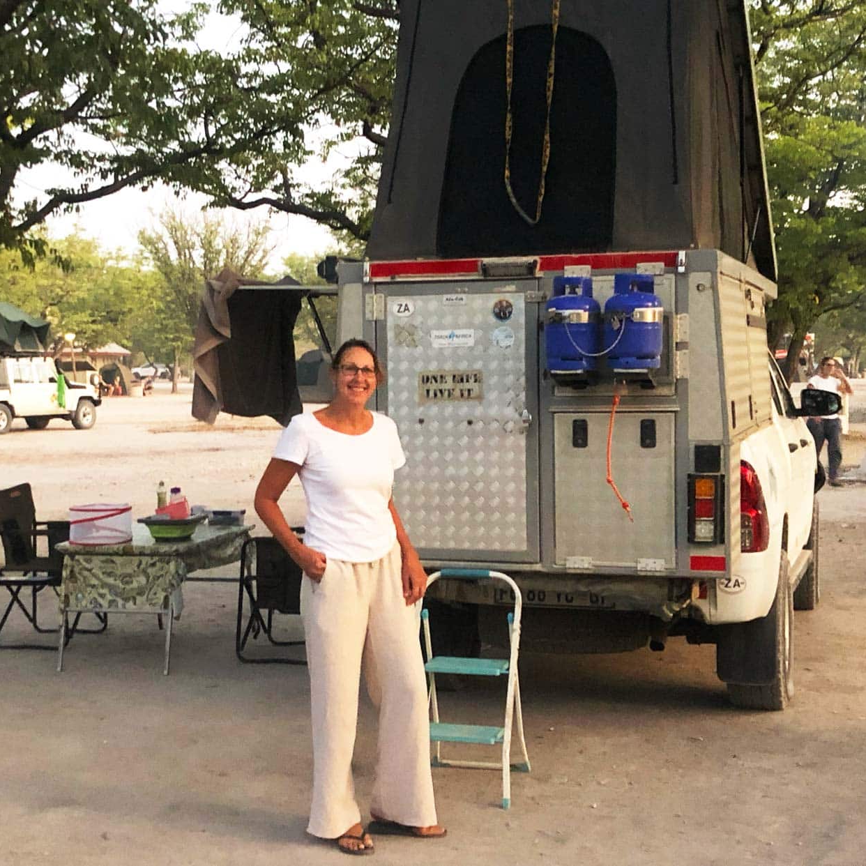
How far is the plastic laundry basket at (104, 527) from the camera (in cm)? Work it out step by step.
Edge pixels: (69, 524), (132, 524)
Real size ~ 36.9 cm
Apparent size = 132 - 69 = 63 px
Focal length ~ 1430 px
Depth = focal length * real size / apparent size = 1430 * 36.9 / 63 = 837.6 cm
